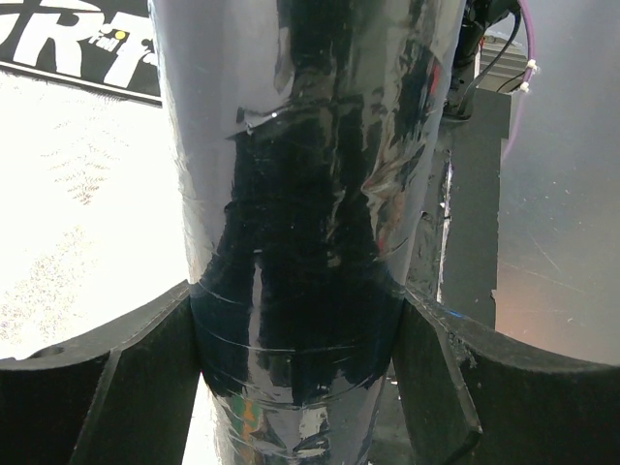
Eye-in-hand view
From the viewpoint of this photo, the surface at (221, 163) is 0.075 m away.
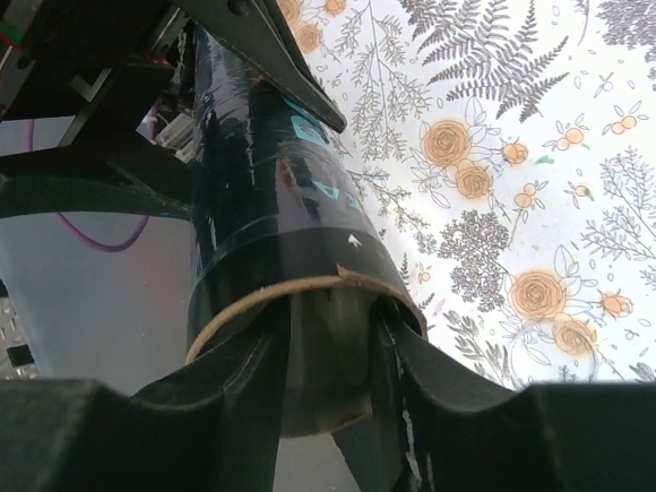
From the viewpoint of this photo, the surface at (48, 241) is 0.608 m away.
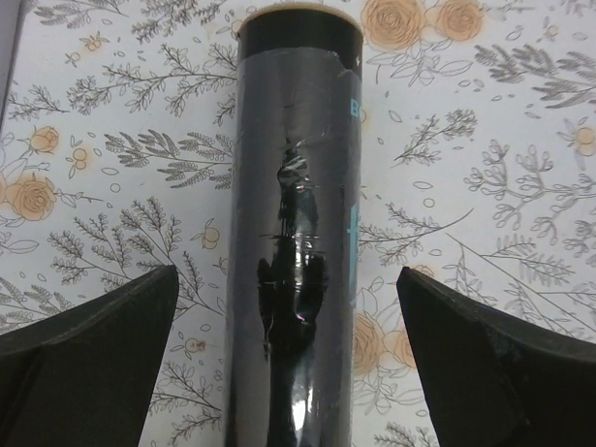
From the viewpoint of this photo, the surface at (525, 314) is 0.227 m away.
